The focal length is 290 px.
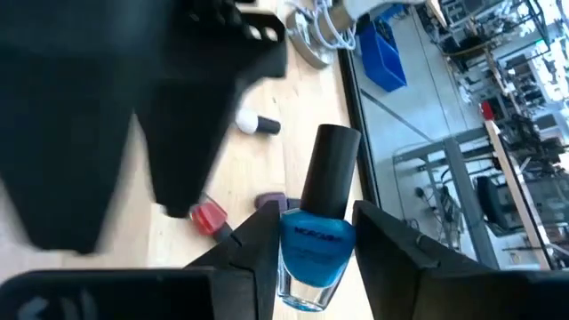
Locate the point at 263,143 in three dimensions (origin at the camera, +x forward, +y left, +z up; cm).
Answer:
(30.7, 2.4, 1.8)

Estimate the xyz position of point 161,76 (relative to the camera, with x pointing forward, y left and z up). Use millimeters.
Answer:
(96, 42, 28)

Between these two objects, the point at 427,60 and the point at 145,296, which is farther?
the point at 427,60

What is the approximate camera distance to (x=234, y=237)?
0.073 metres

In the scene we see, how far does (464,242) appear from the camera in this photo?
2510 millimetres

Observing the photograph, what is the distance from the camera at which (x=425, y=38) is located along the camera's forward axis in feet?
17.512

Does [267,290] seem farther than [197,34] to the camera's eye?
No

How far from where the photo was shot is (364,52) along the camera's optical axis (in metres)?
2.811

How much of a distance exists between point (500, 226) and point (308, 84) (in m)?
2.944

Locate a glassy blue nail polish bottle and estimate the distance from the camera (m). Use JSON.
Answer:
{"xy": [316, 244], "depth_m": 0.089}

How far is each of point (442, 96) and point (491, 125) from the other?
10.110 feet

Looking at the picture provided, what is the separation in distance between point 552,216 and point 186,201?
3.369 metres

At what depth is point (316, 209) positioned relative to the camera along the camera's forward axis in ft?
0.305

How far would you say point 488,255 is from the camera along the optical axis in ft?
7.055

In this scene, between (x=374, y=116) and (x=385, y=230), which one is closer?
(x=385, y=230)

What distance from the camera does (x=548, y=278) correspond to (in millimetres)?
34

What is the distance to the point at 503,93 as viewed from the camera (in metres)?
4.680

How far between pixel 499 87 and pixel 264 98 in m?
5.915
